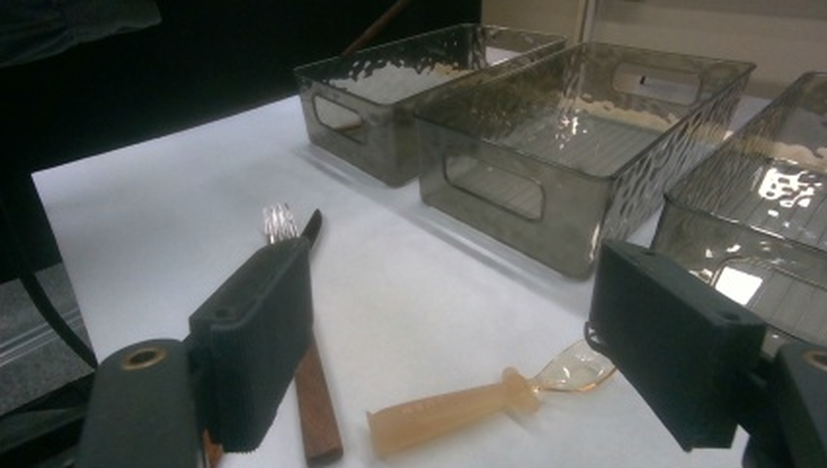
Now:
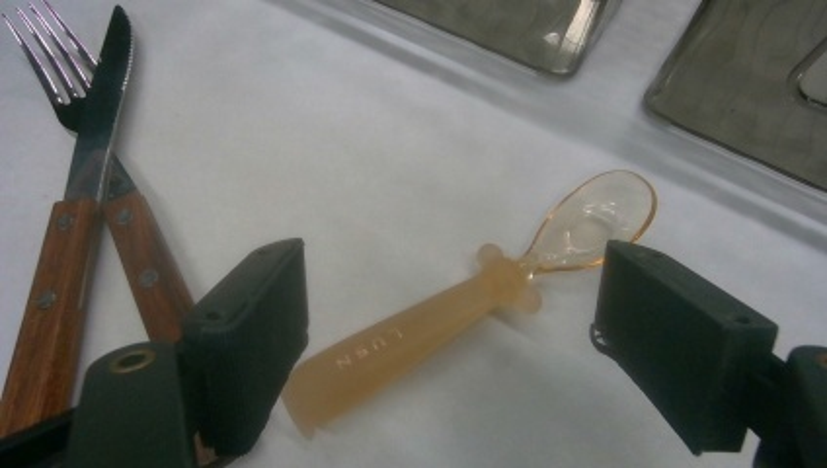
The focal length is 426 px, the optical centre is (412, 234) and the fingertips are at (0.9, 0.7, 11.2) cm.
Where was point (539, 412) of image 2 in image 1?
out of view
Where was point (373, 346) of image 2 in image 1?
[426, 405]
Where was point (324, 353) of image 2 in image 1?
[396, 406]
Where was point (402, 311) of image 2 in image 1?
[450, 392]
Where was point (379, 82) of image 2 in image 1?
[458, 268]
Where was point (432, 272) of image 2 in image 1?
[473, 378]
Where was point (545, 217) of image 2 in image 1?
[552, 358]
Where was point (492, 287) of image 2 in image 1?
[507, 390]
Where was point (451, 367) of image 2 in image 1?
[474, 441]
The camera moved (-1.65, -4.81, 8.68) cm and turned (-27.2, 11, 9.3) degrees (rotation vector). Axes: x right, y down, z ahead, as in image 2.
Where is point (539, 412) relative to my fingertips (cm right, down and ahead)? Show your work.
Match in image 1: out of view, so can't triangulate
Depth by eye ≈ 12.4 cm
Right of the camera = (x − centre x) × depth ÷ focal length = (539 − 412) × 12.4 ÷ 426 = 3.7 cm
Down from the camera = (y − centre y) × depth ÷ focal length = (412 − 234) × 12.4 ÷ 426 = 5.2 cm
From the fingertips = (right, down, depth) − fingertips = (3.7, 5.2, 12.4) − (0.9, 0.7, 11.2) = (2.8, 4.5, 1.2) cm
Between the fingers? no
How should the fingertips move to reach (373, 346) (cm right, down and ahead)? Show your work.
Match in image 1: (426, 405)
Lens distortion: small
With the camera's turn undone = (426, 405) rotated by (27.2, -11, -9.3) degrees = (354, 197)
Disparity in y = 197 − 346 = -149 px
Pixels from centre = 197 − 234 = -37 px
Depth = (focal length × move down − pixels from centre × move ahead) ÷ disparity = (426 × (-4.81) − (-37) × 8.68) ÷ (-149) = (-2049.06 − (-321.16)) ÷ (-149) = -1727.9 ÷ (-149) = 11.6 cm
Right of the camera = (x − centre x) × depth ÷ focal length = (373 − 412) × 11.6 ÷ 426 = -1.1 cm
Down from the camera = (y − centre y) × depth ÷ focal length = (346 − 234) × 11.6 ÷ 426 = 3.0 cm
From the fingertips = (right, down, depth) − fingertips = (-1.1, 3.0, 11.6) − (0.9, 0.7, 11.2) = (-2.0, 2.3, 0.4) cm
Between the fingers? no
